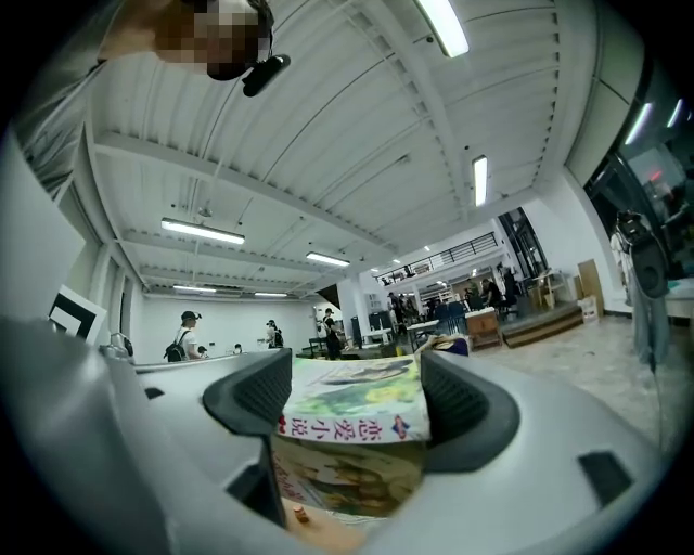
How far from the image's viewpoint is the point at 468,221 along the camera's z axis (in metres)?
3.130

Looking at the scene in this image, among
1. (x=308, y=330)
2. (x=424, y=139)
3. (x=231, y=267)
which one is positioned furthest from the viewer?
(x=308, y=330)

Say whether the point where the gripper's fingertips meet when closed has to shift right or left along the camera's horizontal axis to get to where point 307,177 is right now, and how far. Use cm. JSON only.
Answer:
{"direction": "left", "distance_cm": 53.8}

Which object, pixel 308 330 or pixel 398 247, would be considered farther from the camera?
pixel 308 330

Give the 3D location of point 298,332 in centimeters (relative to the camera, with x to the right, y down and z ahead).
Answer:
(-182.5, 195.5, 506.8)

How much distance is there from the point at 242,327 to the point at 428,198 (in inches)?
221.12

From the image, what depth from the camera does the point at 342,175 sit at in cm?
178.6

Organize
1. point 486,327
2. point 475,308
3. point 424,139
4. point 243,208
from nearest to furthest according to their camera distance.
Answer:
point 424,139, point 243,208, point 486,327, point 475,308

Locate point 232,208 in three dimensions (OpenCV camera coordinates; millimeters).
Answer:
(-1640, -874, 1825)

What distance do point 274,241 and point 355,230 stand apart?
59.30 inches

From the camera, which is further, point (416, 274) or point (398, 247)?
point (416, 274)

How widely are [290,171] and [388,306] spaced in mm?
4522

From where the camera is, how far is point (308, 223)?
2.578 metres

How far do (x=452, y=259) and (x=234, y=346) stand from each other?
269.46 inches

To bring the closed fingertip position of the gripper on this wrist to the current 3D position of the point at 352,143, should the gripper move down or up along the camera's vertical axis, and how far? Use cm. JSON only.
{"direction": "up", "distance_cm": 137.9}

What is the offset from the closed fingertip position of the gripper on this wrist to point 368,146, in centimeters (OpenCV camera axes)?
(15.6, -139.0, 136.4)

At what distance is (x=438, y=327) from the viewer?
3.628m

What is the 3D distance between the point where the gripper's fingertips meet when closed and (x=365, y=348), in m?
2.443

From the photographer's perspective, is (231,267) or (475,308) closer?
(231,267)

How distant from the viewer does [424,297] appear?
490.6cm

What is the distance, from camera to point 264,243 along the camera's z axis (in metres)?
2.826

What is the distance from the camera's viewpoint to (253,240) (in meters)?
2.627

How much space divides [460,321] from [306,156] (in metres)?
4.417

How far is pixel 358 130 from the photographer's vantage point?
1276 mm

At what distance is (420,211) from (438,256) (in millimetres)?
2379

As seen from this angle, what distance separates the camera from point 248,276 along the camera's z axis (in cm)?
406.7

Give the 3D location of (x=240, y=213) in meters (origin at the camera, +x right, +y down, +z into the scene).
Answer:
(-1.595, -0.846, 1.942)
